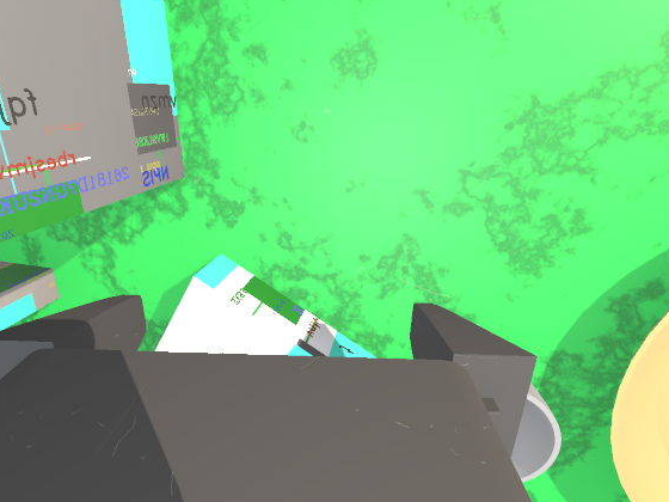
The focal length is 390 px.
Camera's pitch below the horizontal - 65°
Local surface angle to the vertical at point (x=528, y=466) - 7°
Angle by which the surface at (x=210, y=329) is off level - 0°
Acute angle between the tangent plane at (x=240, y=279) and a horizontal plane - 90°
